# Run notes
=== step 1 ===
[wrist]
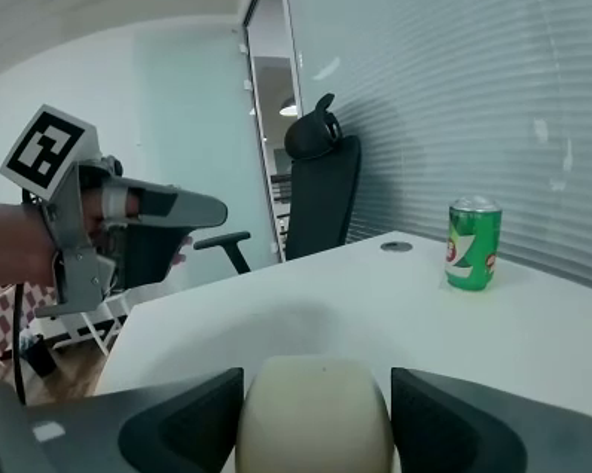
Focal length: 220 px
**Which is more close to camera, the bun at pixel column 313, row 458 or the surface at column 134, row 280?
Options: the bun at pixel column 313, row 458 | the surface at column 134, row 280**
the bun at pixel column 313, row 458

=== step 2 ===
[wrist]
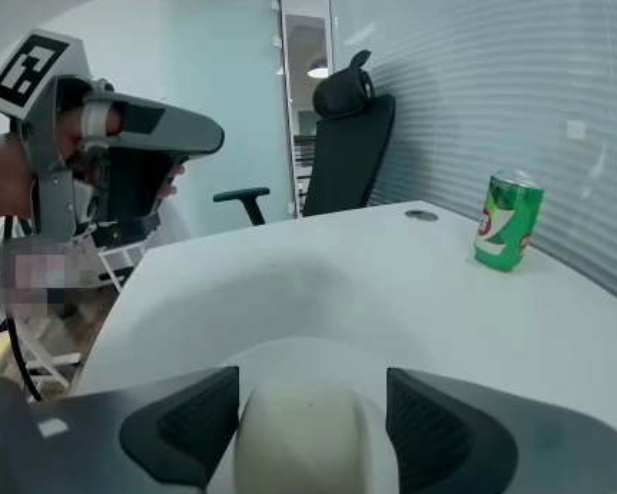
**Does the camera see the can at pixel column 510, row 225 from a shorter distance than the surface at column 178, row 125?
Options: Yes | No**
No

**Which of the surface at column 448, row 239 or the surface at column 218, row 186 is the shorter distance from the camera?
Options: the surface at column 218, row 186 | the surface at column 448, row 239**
the surface at column 448, row 239

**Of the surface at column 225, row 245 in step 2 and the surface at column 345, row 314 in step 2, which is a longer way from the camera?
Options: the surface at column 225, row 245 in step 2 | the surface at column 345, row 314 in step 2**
the surface at column 225, row 245 in step 2

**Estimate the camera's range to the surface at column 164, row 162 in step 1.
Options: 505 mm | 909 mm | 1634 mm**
1634 mm

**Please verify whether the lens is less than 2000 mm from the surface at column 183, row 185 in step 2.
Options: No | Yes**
Yes

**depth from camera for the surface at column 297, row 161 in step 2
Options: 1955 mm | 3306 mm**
1955 mm

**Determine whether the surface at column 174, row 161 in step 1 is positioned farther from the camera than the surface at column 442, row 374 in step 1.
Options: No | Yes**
Yes

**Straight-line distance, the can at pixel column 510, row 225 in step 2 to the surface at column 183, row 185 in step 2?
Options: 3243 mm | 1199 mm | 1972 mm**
1972 mm

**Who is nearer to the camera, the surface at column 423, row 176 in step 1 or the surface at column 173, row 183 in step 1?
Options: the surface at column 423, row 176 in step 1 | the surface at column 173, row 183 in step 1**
the surface at column 423, row 176 in step 1

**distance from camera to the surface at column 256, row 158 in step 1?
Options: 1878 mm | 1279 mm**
1878 mm

